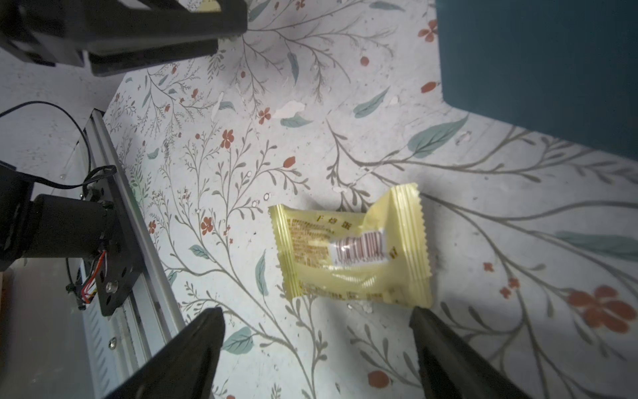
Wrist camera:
(1) Current distance from fingertips to the yellow cookie packet at x=349, y=255 in m? Number only.
Solution: 0.030
